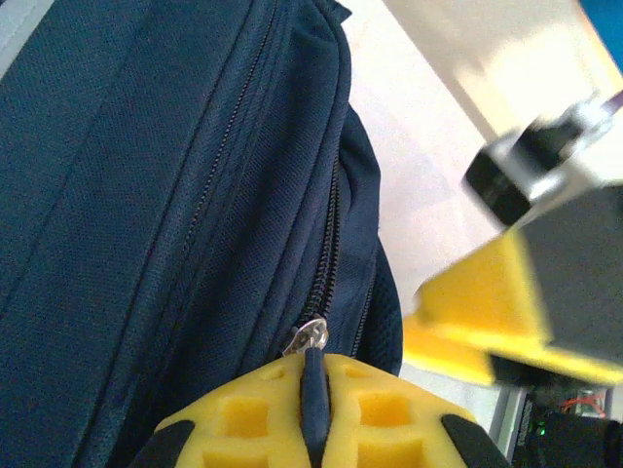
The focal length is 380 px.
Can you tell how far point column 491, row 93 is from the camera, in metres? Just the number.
0.482
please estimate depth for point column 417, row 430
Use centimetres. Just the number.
6.0
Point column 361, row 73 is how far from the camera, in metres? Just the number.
0.362
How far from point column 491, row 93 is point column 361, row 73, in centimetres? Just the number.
21.8
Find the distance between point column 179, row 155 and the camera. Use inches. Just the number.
3.6
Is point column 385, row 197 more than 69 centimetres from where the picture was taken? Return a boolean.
false
